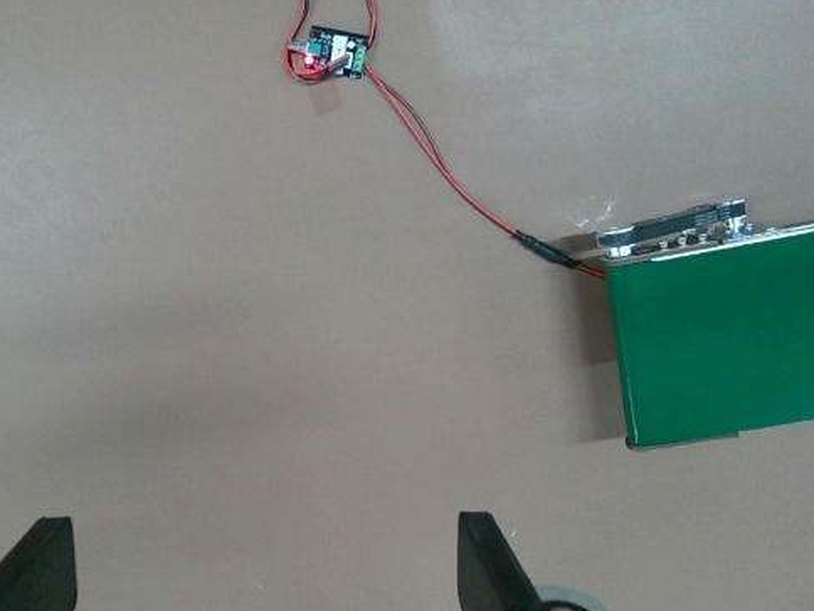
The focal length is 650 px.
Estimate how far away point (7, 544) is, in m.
0.654
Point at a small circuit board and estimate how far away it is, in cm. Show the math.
Location: (330, 44)
Edge pixels: (307, 46), (365, 58)
Span in the image = sqrt((365 - 307)^2 + (58 - 46)^2) = 59 px
Physical span: about 4.9 cm
Distance = focal length * physical span / span in the image = 650 * 4.9 / 59 = 54.0 cm
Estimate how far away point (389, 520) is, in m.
0.617
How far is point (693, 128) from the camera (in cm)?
53.7
